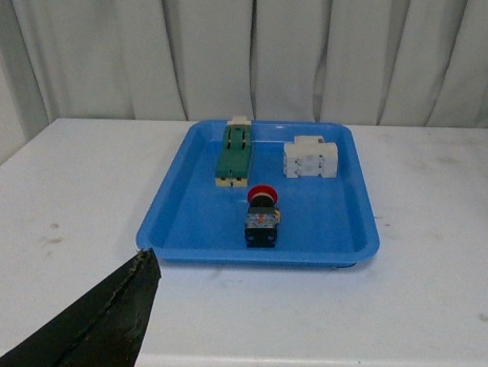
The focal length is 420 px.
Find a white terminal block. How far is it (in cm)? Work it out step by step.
Pixel: (310, 156)
Edge pixels: (284, 156), (337, 156)
Size in pixels = 337 - 284 = 53 px
Actual size ≈ 7.5 cm
Distance from the camera = focal length × actual size / size in pixels = 420 × 7.5 / 53 = 59.4 cm
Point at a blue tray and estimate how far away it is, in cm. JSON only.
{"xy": [193, 223], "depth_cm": 52.5}
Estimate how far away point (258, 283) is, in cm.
45.1
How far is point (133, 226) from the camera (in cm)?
52.7
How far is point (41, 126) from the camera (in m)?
0.745
